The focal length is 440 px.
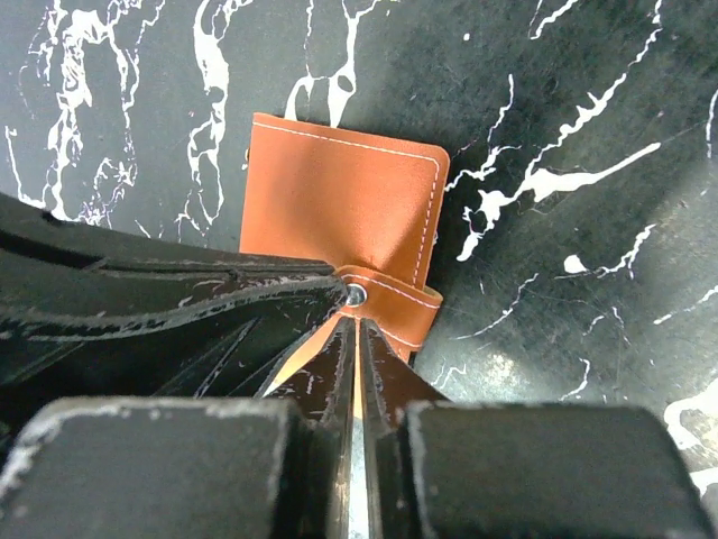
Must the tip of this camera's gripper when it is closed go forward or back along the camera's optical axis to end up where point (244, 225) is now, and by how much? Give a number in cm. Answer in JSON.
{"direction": "forward", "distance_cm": 3.4}

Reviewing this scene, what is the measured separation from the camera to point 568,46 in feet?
0.39

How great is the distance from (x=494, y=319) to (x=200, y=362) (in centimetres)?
9.5

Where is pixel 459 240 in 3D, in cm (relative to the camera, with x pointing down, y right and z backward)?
(-1.1, 3.2, -14.9)

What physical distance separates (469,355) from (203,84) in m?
0.15

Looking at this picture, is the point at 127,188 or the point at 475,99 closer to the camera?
the point at 475,99

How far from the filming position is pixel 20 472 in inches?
1.23

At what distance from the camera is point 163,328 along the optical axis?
89 mm

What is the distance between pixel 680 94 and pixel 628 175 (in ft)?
0.07

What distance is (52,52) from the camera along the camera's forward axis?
0.22 meters

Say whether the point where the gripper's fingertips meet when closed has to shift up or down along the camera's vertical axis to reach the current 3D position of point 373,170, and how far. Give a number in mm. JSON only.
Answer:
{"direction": "up", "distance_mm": 55}

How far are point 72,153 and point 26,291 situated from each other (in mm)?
209

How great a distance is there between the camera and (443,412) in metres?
0.04

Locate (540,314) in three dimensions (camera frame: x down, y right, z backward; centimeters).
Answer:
(1.3, 5.7, -14.3)

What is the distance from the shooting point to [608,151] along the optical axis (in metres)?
0.12

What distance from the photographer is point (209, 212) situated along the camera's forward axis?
200mm

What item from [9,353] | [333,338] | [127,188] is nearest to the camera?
[9,353]

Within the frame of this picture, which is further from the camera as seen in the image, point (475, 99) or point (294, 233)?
point (294, 233)

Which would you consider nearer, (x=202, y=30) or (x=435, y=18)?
(x=435, y=18)

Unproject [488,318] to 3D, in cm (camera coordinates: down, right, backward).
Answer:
(1.5, 4.3, -15.1)

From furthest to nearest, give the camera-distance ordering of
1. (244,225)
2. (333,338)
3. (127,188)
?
(127,188) > (244,225) > (333,338)

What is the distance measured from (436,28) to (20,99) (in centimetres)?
24.4

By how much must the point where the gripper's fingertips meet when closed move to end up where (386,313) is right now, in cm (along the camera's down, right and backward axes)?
(-0.6, 1.0, -0.4)

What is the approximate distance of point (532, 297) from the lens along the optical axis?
14.2 centimetres

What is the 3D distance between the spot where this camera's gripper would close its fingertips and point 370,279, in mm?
18

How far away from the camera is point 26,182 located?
264 mm

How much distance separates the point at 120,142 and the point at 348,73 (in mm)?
131
